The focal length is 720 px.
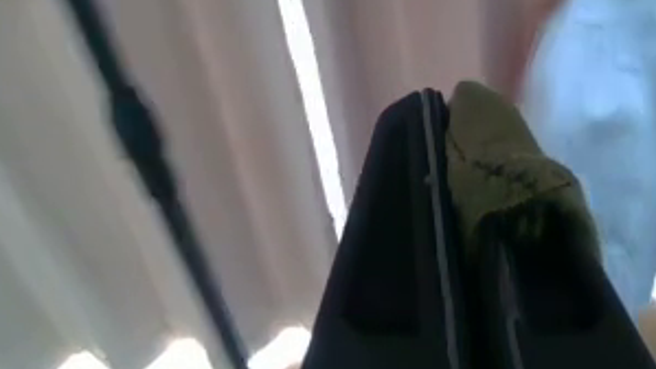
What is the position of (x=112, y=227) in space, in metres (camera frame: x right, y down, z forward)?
(-0.269, 0.052, 0.929)

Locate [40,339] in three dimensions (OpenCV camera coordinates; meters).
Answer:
(-0.427, 0.230, 1.116)

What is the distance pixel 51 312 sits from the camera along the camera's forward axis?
41.78 inches

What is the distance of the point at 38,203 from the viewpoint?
0.887 m

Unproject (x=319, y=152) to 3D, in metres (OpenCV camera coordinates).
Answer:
(-0.007, -0.038, 0.818)

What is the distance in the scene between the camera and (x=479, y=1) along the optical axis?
684mm

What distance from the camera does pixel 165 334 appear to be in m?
1.156

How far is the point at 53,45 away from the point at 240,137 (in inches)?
8.35

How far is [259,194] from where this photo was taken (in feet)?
2.885

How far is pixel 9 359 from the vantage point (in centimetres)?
115.8

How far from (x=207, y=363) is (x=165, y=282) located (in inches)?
10.05

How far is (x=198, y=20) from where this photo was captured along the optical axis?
69.6 centimetres

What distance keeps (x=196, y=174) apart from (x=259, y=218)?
0.107m

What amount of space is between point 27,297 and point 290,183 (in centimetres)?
44.2

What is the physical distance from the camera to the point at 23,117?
31.09 inches

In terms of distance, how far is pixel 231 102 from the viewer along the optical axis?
76.8 centimetres
